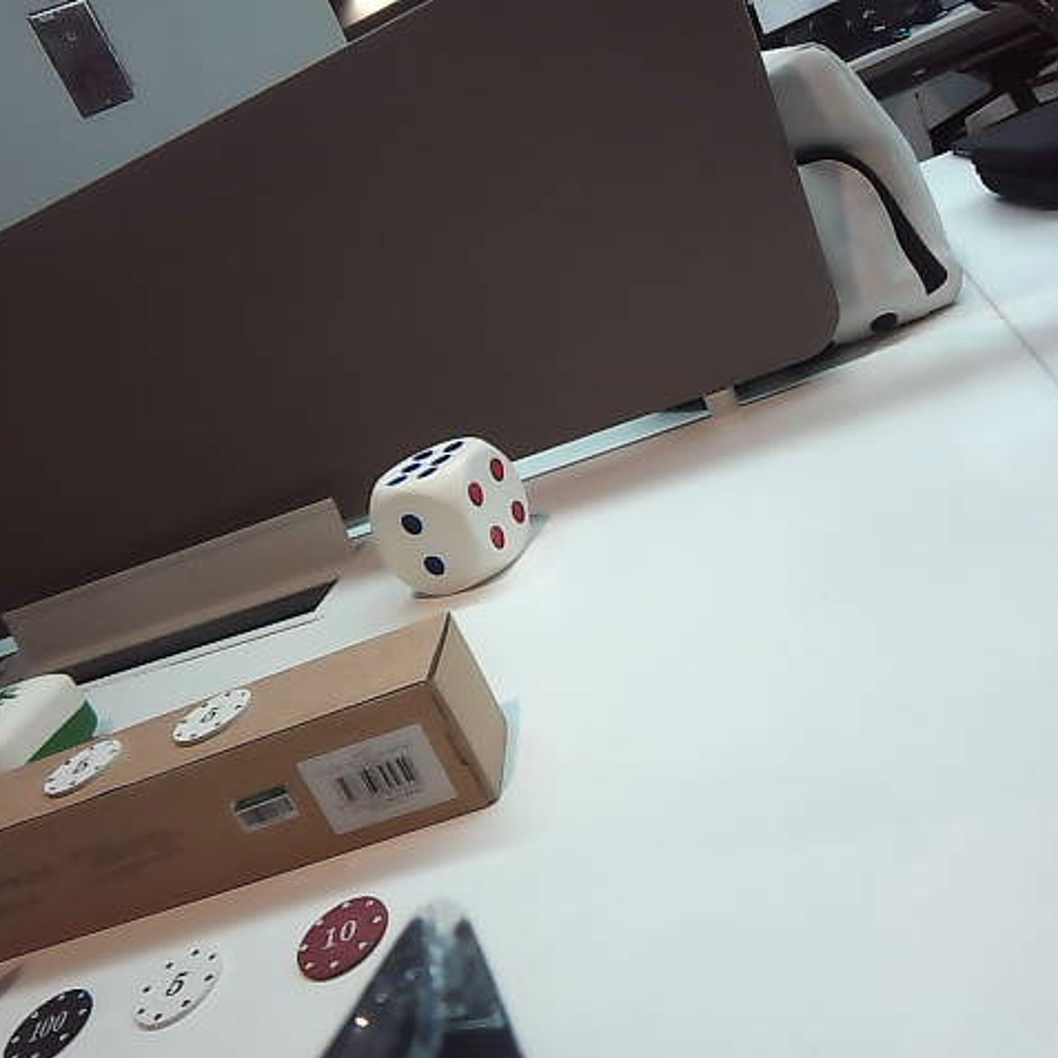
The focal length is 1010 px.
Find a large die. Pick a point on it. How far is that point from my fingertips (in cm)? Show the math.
Where the fingertips would meet: pixel (439, 921), depth ≈ 9.6 cm
Large die: pixel (449, 511), depth ≈ 64.4 cm
Ahead = object depth - fingertip depth = 64.4 - 9.6 = 54.8 cm
Right of the fingertips ≈ -4.6 cm
Down from the fingertips ≈ -4.9 cm
Distance = sqrt(ahead^2 + right^2 + down^2) = sqrt(54.8^2 + (-4.6)^2 + (-4.9)^2) = 55.2 cm
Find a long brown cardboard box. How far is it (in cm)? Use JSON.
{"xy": [367, 744], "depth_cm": 43.1}
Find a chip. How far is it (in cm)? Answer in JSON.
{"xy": [351, 930], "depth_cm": 40.0}
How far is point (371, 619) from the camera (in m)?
0.696
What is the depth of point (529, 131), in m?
0.692
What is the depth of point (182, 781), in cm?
44.7
